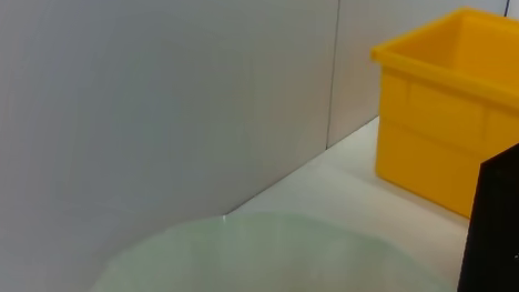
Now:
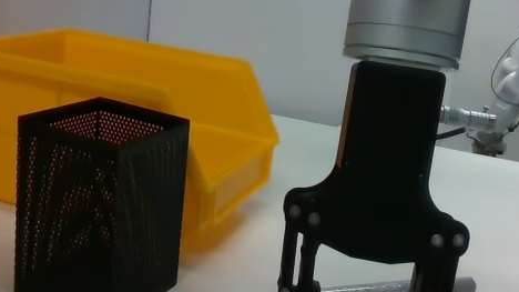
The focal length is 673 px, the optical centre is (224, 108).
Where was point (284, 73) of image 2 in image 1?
out of view
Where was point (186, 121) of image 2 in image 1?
out of view
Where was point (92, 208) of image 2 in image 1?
out of view
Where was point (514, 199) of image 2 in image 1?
out of view
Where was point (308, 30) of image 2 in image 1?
out of view
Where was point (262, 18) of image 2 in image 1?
out of view
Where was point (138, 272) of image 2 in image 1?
out of view
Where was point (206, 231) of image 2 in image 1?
out of view
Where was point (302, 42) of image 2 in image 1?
out of view
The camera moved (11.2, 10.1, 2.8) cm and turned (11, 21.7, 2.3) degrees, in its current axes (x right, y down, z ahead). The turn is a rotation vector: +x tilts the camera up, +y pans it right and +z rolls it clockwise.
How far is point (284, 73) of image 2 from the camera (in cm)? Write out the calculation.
In image 1: out of view, so can't triangulate
Depth by eye: about 86.5 cm
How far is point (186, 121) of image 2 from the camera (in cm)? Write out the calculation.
In image 1: out of view, so can't triangulate
Depth by eye: about 39.8 cm
